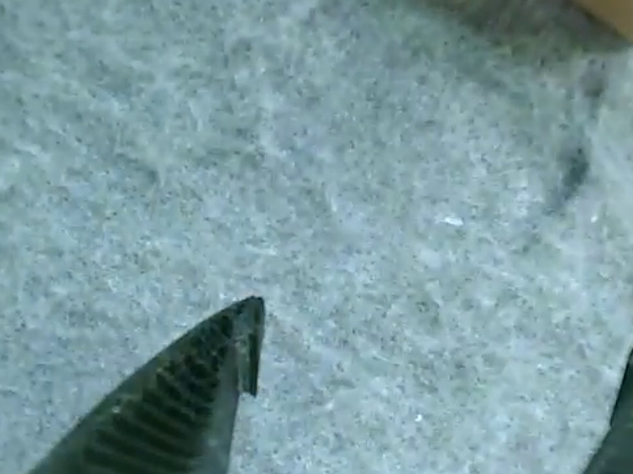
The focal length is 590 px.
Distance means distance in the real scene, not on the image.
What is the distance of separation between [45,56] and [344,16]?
0.084m

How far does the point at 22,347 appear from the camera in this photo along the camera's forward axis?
0.171 m

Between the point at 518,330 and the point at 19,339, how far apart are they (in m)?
0.142

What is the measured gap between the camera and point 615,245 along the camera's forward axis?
167 mm

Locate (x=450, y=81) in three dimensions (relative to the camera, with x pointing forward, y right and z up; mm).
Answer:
(164, 38, 44)

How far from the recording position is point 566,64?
163 mm

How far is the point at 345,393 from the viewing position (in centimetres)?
17.1

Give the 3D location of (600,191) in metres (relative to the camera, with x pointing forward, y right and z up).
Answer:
(0.166, 0.080, 0.013)

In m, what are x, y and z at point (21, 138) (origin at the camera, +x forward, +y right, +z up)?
(0.165, -0.082, 0.028)

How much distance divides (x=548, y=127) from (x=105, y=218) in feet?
0.417

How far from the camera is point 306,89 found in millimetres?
164

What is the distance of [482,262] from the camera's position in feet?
0.550

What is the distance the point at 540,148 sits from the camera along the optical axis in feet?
0.541

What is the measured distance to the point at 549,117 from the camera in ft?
0.539

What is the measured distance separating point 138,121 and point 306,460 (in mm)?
107

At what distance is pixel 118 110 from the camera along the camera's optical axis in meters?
0.165

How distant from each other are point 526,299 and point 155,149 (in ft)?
0.370
